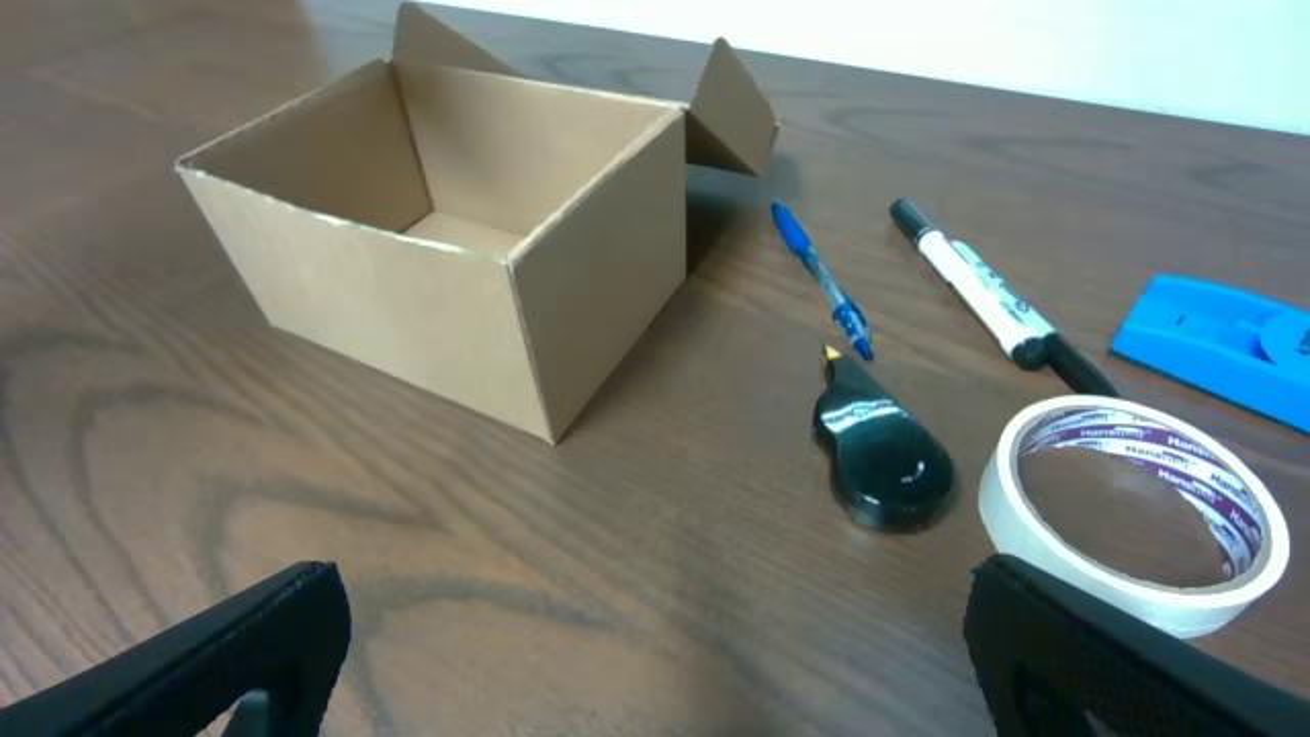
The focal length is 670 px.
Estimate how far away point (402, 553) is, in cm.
26.0
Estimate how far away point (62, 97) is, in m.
0.632
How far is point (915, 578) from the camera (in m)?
0.242
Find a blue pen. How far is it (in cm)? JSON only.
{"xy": [848, 316], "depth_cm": 33.2}
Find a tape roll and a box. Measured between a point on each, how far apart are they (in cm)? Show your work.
Tape roll: pixel (1120, 428), depth ~ 26.5 cm
Box: pixel (443, 205), depth ~ 43.5 cm
Difference across the image ~ 35.0 cm
Depth difference = 43.5 - 26.5 = 17.0 cm
Distance = sqrt(difference across the image**2 + depth difference**2) = sqrt(35.0**2 + 17.0**2) = 38.9 cm
